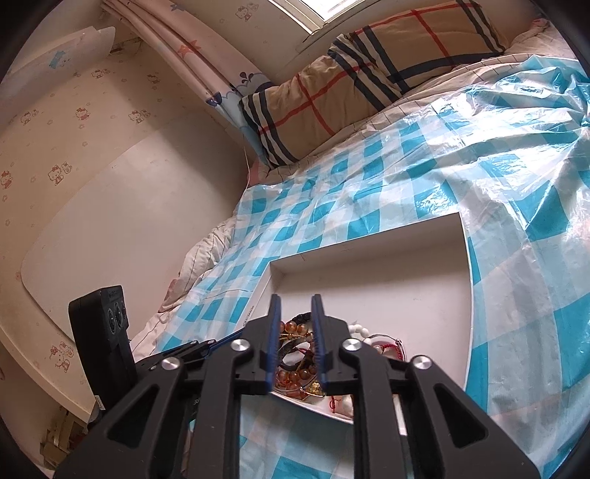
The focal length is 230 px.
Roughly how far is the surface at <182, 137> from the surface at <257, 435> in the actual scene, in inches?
About 50.2 inches.

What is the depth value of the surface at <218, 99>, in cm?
Its depth is about 84.0 centimetres.

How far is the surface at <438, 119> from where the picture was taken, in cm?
Maybe 37.7 centimetres.

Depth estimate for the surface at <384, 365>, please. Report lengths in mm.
Looks like 67 millimetres.

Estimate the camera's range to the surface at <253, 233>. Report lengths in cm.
About 68.6 centimetres from the camera.

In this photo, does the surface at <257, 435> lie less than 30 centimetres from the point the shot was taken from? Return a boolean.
True

